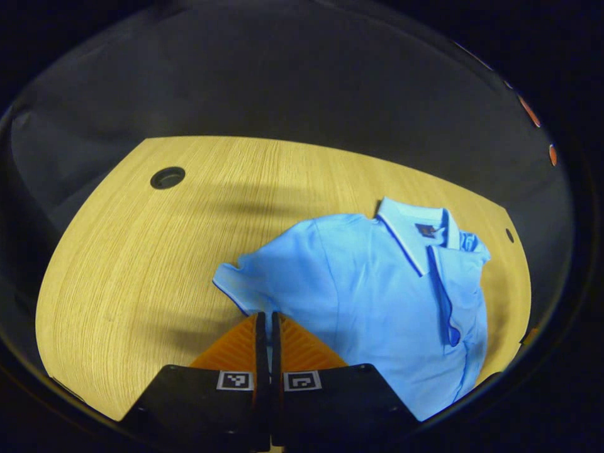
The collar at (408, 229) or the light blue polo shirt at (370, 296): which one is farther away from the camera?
collar
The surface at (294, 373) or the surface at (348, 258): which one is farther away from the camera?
surface at (348, 258)
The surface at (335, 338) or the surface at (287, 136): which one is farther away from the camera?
surface at (287, 136)
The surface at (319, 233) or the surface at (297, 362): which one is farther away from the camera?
surface at (319, 233)
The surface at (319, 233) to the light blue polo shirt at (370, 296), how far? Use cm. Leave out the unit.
9.2
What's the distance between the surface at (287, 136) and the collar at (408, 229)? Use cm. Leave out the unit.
27.1
